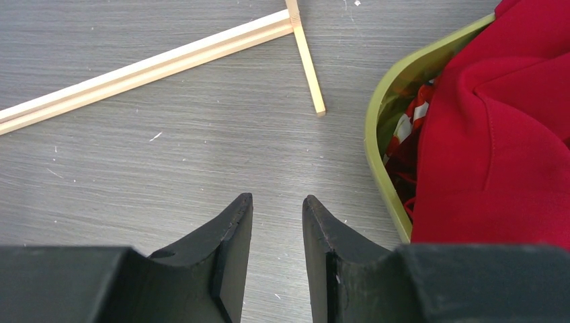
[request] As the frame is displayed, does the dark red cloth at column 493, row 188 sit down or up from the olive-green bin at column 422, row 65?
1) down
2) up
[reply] 1) down
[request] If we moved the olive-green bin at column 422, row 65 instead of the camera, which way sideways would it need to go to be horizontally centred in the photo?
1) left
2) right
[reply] 1) left
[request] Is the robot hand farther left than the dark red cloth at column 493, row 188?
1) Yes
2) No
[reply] 1) Yes
